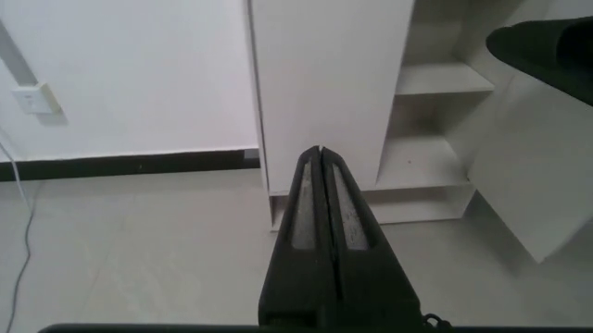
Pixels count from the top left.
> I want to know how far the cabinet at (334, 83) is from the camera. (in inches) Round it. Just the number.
17
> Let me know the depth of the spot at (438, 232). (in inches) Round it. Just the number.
26
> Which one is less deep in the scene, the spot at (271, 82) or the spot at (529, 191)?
spot at (271, 82)
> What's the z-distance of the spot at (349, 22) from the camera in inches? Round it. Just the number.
15
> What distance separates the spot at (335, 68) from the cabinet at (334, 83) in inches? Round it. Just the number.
1
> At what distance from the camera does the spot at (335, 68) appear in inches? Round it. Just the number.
17
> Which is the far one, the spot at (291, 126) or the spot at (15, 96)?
spot at (15, 96)
